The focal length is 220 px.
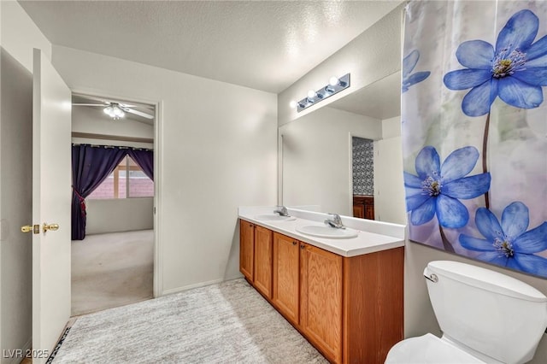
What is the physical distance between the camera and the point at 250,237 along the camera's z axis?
2.45 meters

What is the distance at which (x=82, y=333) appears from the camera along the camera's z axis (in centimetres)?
175

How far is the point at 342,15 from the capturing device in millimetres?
1594

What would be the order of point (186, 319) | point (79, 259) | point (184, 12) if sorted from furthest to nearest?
point (79, 259) → point (186, 319) → point (184, 12)

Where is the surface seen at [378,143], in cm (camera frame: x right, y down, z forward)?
(81, -30, 170)

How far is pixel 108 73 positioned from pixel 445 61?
272cm

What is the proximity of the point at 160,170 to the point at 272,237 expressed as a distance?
4.48 feet

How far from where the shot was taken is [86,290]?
8.05 ft

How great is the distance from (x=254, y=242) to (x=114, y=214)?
4716 mm

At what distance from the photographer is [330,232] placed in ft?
6.05

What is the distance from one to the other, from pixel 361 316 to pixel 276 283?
85 centimetres

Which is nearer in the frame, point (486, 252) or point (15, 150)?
point (486, 252)

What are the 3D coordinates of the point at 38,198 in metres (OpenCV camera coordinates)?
(-1.40, 0.10, 1.32)

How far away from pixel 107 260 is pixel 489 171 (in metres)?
4.55

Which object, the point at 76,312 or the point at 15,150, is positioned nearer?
the point at 15,150

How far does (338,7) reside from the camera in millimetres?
1517

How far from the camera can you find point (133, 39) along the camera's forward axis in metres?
1.88

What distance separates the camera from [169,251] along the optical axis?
2359mm

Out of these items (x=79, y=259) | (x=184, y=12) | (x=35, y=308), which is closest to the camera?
(x=35, y=308)

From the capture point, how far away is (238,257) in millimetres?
2756

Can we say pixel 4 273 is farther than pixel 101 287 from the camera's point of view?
No

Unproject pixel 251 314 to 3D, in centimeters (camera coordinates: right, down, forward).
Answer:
(-20, 120, 198)

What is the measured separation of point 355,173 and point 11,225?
8.08ft
